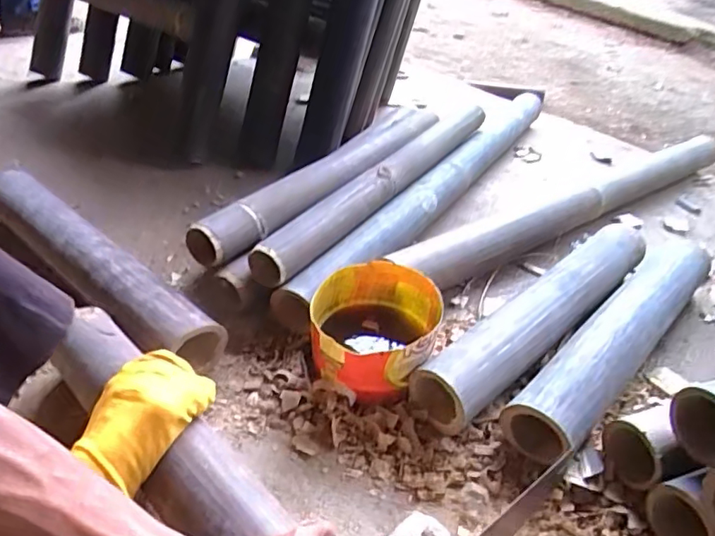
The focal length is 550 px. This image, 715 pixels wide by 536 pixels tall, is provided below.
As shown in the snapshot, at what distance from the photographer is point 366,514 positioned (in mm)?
535

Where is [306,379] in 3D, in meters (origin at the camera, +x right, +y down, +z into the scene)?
(-0.060, 0.130, 0.648)

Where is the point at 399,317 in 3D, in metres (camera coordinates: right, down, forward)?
(0.054, 0.065, 0.718)

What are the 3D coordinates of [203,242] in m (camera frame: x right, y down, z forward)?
(-0.194, -0.031, 0.696)

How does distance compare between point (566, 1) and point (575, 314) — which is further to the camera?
point (566, 1)

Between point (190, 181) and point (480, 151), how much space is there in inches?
20.35

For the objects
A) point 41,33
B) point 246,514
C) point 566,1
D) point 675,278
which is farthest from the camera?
point 566,1

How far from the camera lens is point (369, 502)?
544mm

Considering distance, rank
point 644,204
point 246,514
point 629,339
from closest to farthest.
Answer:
point 246,514 < point 629,339 < point 644,204

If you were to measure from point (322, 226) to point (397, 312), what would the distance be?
0.504ft

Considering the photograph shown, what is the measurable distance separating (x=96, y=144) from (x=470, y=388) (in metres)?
0.933

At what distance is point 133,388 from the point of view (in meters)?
0.475

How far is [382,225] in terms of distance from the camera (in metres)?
0.800

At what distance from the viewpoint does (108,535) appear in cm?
29.3

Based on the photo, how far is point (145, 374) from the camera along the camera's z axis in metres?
0.495

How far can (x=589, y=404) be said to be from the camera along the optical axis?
56.2cm

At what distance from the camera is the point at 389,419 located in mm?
595

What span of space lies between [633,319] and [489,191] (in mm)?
409

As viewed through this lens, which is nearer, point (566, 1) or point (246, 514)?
point (246, 514)

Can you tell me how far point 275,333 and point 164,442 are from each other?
0.919 feet

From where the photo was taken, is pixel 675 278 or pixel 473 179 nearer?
pixel 675 278

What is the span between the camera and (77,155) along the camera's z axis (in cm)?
108.9

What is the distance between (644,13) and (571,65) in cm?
52.0
